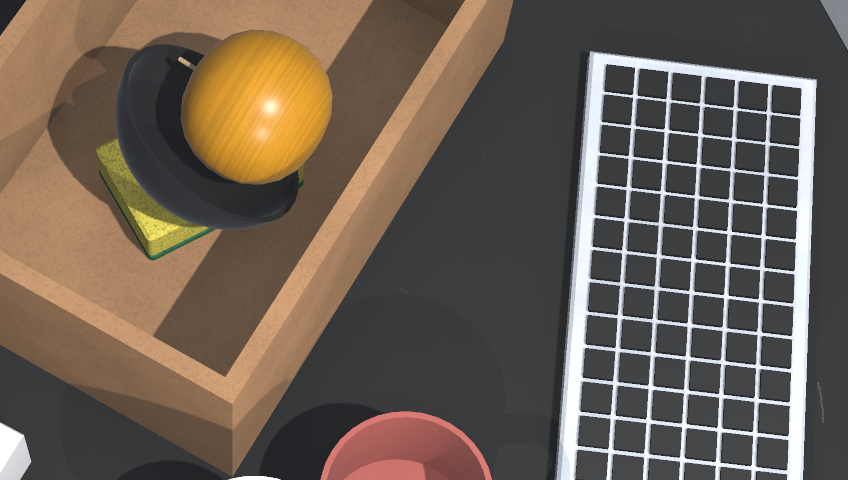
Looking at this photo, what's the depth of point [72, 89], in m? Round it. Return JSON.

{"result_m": 1.2}

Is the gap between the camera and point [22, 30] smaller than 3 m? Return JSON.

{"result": true}

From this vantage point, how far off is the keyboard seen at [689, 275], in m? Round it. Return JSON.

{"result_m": 1.2}

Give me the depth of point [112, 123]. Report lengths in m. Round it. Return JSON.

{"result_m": 1.2}

